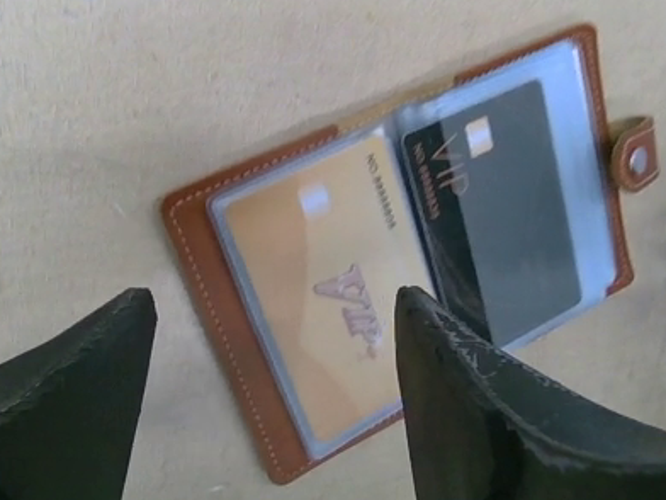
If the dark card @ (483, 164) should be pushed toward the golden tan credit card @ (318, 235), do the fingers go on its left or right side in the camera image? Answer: right
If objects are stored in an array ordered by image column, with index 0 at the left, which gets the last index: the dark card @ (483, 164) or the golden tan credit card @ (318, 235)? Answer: the dark card
